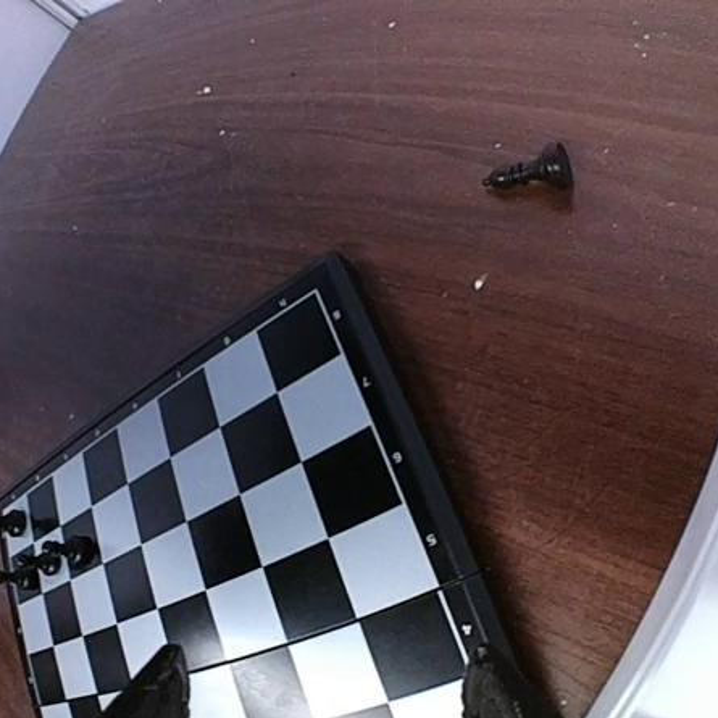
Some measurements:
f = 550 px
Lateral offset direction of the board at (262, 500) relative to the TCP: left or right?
I'd say left.
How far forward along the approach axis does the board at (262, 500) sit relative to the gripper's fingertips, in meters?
The board at (262, 500): 0.115 meters.
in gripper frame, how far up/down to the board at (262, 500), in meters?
For the arm to point straight at the board at (262, 500), its up/down shift in the end effector's frame is 0.042 meters down.
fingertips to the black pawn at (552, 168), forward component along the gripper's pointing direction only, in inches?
Close to 5.9 inches.
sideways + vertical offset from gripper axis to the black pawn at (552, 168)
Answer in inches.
The gripper should go 3.6 inches right and 3.5 inches up.
